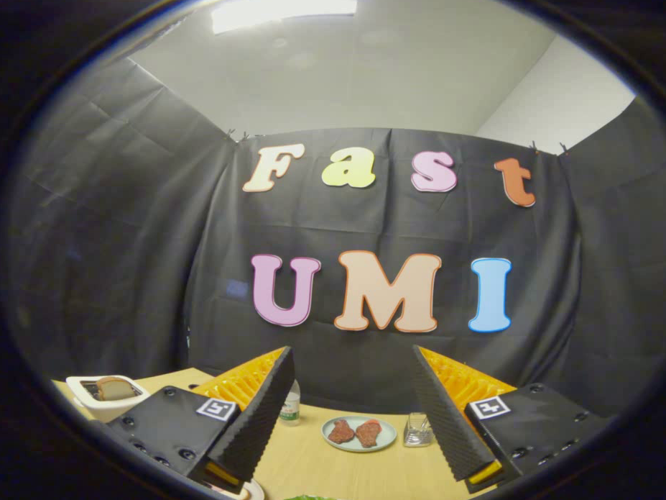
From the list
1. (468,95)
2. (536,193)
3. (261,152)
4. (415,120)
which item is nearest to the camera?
(536,193)

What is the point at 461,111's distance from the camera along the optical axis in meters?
1.925

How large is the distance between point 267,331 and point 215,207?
697mm

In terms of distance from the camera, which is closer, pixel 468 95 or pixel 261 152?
pixel 261 152

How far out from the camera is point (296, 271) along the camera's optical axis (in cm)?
86.3

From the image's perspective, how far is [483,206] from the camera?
0.800 m

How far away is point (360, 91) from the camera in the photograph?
191.0 centimetres

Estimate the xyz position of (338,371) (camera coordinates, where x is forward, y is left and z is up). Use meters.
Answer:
(0.730, -0.006, -0.490)

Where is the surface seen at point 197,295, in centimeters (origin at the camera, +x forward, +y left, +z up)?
(88.8, 59.4, -21.5)

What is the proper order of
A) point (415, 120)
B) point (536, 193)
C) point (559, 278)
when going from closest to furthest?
point (559, 278)
point (536, 193)
point (415, 120)

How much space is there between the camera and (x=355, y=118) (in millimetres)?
2283

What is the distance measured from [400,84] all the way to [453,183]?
73.08 inches

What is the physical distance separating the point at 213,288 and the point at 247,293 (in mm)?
184

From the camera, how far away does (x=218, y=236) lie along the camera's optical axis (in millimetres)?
990

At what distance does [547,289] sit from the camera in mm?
633

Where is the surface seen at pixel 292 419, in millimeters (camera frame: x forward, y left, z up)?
(484, 134, -532)

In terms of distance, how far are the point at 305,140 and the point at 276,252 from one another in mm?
689

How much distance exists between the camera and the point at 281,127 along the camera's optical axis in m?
2.462

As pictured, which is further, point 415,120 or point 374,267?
point 415,120

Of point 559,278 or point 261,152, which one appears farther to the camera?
point 261,152

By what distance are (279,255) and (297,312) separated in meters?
0.260

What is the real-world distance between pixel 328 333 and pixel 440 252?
0.516 metres

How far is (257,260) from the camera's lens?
905 millimetres
